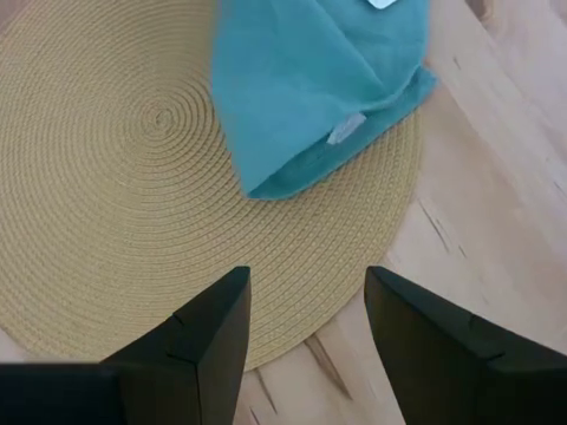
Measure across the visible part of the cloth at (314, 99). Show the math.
Real size: about 14.1 cm
Opposite edges: (213, 99), (423, 99)
Size in the image = 423 - 213 = 210 px
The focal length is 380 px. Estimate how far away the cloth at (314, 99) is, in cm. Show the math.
Distance from the camera = focal length * real size / size in the image = 380 * 14.1 / 210 = 25.5 cm
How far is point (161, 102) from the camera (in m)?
0.28
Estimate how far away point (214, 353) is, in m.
0.06
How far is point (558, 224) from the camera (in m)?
0.23
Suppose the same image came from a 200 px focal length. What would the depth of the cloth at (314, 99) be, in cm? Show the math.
Distance from the camera = focal length * real size / size in the image = 200 * 14.1 / 210 = 13.4 cm
